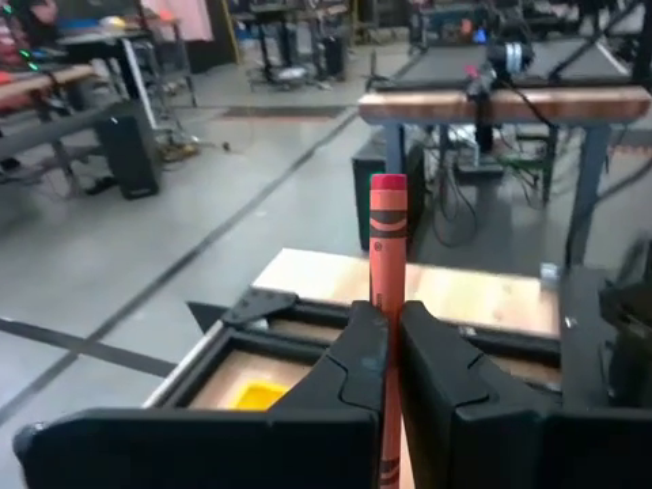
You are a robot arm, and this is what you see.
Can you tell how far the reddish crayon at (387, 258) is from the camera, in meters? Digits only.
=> 0.097
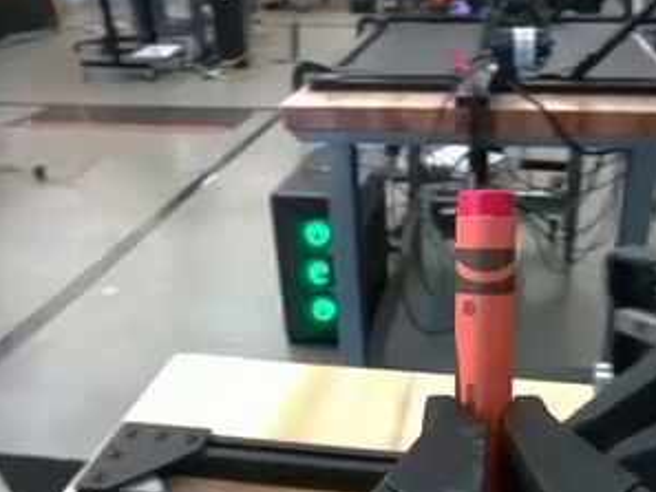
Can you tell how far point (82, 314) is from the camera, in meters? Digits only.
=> 2.451
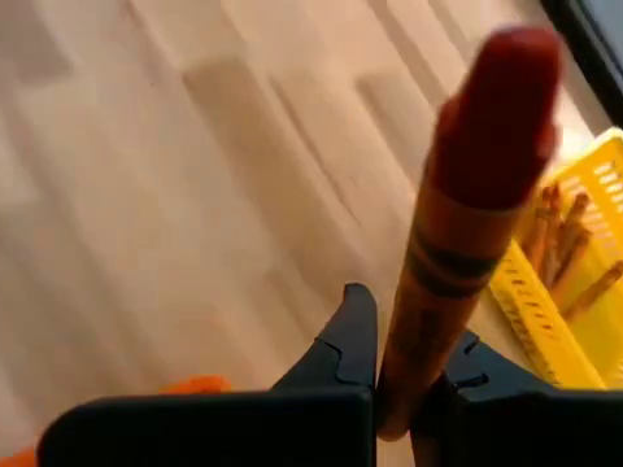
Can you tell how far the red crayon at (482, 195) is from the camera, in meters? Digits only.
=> 0.040
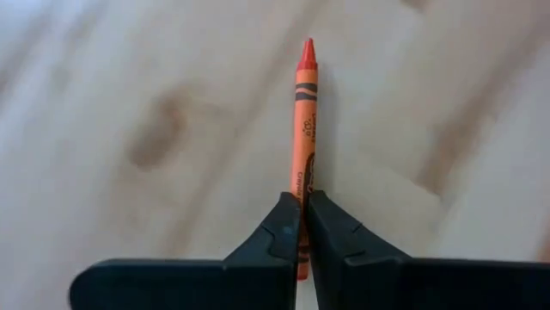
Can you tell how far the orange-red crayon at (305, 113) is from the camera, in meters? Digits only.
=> 0.103
